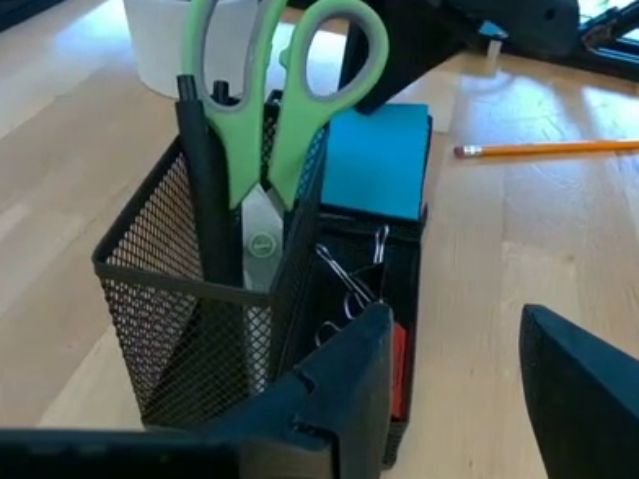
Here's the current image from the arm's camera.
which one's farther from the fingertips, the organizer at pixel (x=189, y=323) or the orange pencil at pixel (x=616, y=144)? orange pencil
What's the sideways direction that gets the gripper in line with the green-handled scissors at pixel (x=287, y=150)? left
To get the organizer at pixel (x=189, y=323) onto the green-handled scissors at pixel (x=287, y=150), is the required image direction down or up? up
